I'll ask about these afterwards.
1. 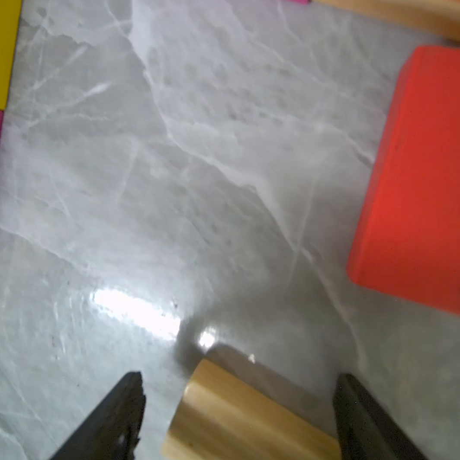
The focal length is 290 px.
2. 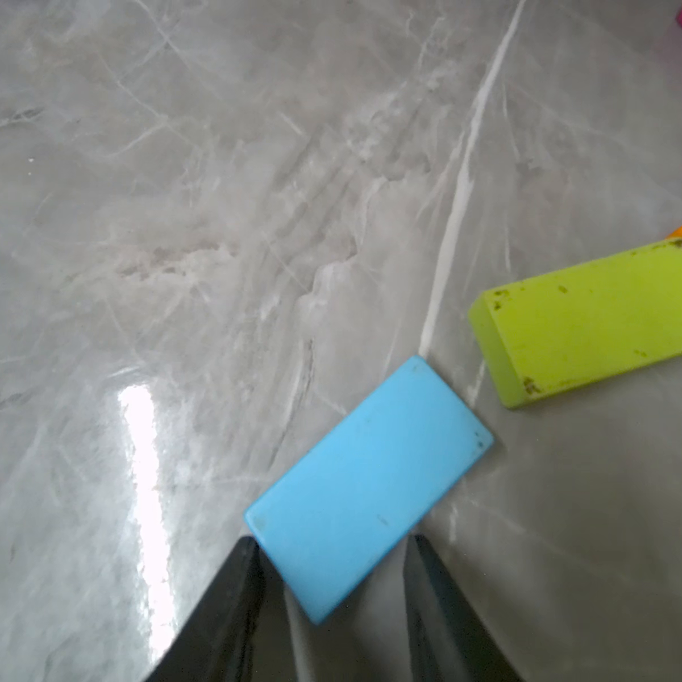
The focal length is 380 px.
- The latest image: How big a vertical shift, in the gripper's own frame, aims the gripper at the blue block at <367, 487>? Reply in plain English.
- Target offset 0.6 inches up.
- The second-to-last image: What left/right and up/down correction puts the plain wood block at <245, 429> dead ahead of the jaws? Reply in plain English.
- 0.1 inches to the right and 0.3 inches down, then it's aligned.
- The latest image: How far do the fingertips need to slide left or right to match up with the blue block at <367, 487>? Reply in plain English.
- Just about 0.3 inches to the right.
